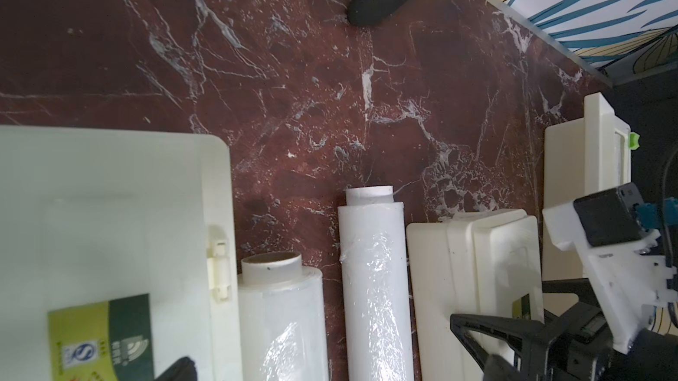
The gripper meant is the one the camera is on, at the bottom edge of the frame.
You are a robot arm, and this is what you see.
[INFO] the thin roll located at 379,304 forward separation from the fingertips along the gripper's axis (millimetres): 101
[INFO] fingertip-to-thick roll located at 284,349 lateral offset (millimetres; use signs: + is right): -32
[INFO] the thin roll located at 379,304 left-right offset from the fingertips (millimetres; positive means right): 31
[INFO] approach-axis distance from the gripper tips to the thick roll located at 284,349 (millimetres): 55
